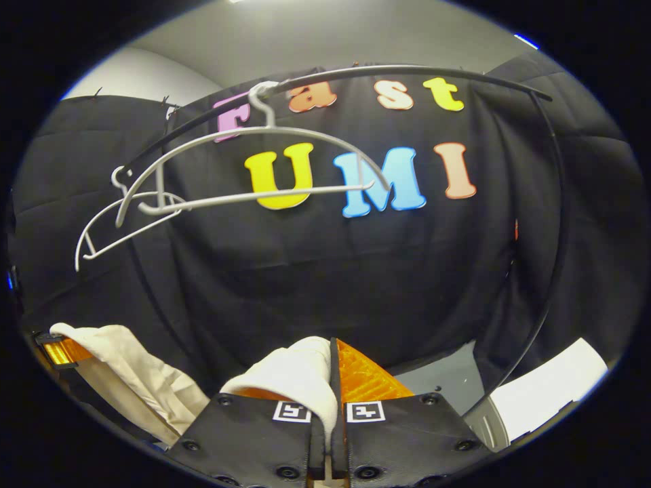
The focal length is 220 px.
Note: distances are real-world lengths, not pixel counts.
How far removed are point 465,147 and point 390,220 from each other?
57.1 centimetres

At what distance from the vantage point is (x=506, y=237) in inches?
30.72

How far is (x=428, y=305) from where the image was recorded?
93.6cm

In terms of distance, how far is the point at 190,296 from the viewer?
0.931 metres

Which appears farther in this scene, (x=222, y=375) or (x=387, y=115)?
(x=222, y=375)

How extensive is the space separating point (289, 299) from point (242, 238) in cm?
37.2

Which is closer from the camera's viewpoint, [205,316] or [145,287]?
[145,287]

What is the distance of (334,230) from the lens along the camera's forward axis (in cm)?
87.8

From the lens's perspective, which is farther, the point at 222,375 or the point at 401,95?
the point at 222,375

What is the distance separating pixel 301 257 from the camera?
0.902 meters

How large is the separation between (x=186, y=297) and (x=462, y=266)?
139.8 centimetres

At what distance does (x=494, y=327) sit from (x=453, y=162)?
990 millimetres

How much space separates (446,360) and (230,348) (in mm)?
1251

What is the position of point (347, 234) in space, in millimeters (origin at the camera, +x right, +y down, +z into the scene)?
(90, -46, 878)

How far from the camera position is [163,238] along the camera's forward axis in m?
0.849

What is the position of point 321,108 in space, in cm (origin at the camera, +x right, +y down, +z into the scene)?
(-1.9, -69.7, 80.3)

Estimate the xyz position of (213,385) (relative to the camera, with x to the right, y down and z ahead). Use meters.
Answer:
(-0.751, 1.061, 0.999)

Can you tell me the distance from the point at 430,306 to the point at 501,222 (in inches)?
23.21

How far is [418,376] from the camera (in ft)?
3.028

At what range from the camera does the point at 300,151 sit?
2.766 feet

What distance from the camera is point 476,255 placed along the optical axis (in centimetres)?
85.9
